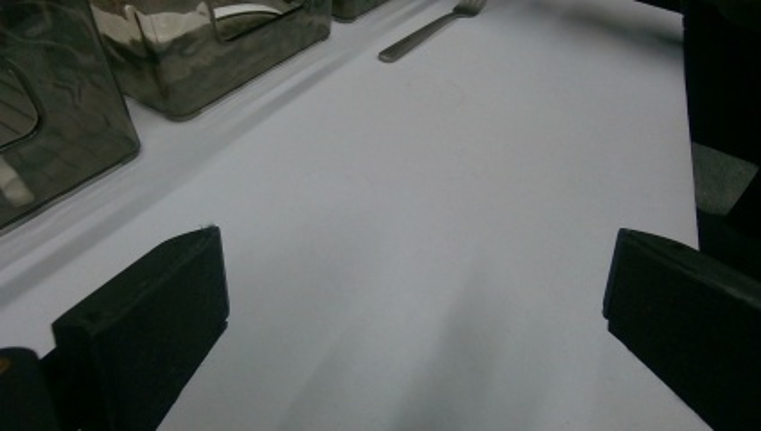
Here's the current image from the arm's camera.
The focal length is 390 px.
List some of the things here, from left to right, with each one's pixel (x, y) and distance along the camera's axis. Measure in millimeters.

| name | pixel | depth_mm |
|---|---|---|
| transparent gray plastic bin | [65, 123] | 154 |
| transparent gray plastic bin | [174, 58] | 190 |

